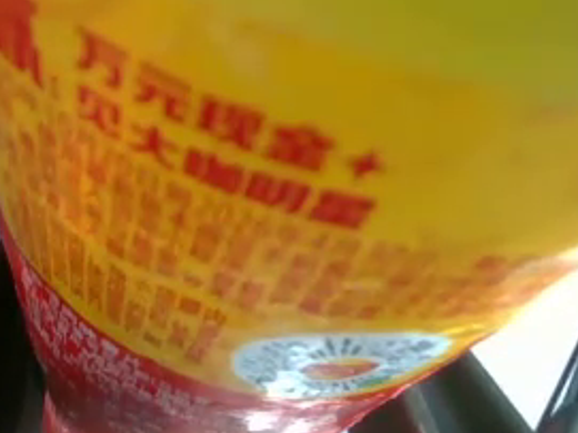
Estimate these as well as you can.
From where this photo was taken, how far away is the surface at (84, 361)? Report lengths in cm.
6.9 cm
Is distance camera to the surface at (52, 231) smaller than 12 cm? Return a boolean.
true
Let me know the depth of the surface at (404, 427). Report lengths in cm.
8.4 cm
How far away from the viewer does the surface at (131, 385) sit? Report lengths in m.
0.068 m
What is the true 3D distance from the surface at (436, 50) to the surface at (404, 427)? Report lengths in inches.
2.3 in
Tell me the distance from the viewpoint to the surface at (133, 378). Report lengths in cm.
6.6 cm
